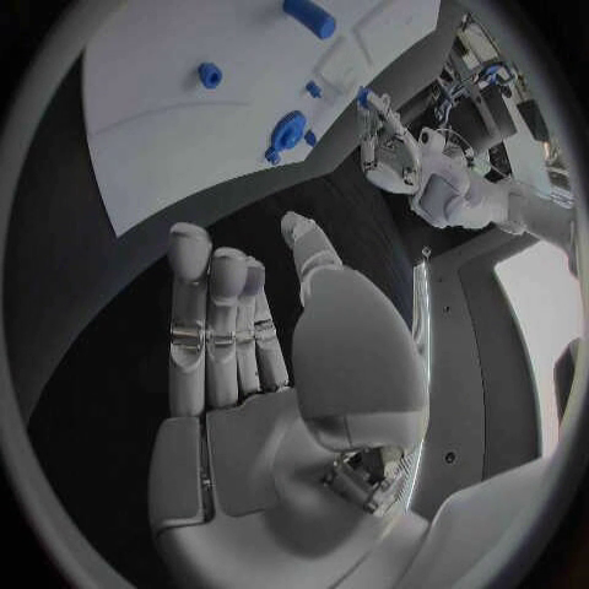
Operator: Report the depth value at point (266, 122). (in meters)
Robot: 0.17
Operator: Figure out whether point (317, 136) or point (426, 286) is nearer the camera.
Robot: point (317, 136)
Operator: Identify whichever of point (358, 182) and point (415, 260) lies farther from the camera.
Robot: point (415, 260)
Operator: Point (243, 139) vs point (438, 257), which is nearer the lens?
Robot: point (243, 139)
